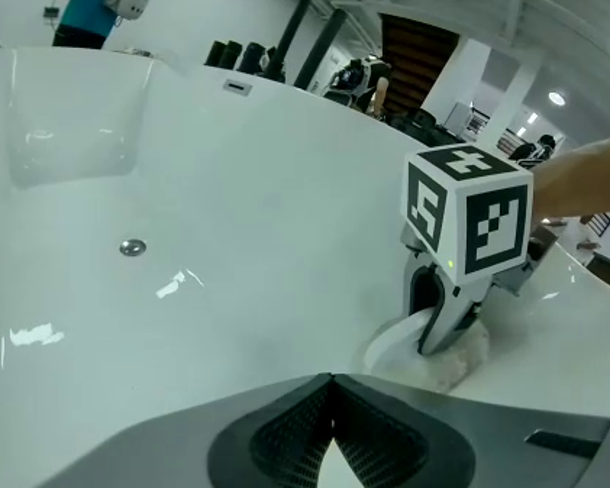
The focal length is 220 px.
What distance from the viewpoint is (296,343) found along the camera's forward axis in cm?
35.9

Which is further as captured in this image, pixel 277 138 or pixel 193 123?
pixel 193 123

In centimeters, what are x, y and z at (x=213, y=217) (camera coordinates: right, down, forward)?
(-19.9, -5.9, 46.9)

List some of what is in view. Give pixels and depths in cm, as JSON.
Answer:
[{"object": "round drain", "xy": [131, 248], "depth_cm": 48.6}, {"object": "cloth", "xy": [458, 352], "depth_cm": 18.5}]

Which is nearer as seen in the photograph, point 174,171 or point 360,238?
point 360,238

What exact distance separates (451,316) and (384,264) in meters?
0.133

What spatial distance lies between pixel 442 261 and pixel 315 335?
26.7 centimetres

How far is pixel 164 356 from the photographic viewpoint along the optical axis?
324 millimetres

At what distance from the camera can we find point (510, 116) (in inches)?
68.30

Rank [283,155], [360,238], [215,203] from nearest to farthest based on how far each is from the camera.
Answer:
[360,238], [283,155], [215,203]

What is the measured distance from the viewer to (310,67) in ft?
1.189

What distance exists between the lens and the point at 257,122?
401 mm

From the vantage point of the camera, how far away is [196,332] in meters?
0.386

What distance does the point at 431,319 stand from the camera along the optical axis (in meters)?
0.184

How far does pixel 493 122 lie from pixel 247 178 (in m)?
2.957

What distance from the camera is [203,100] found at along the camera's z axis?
0.494m

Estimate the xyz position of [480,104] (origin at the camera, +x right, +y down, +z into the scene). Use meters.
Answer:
(3.275, -2.821, 3.158)

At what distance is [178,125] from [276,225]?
467mm
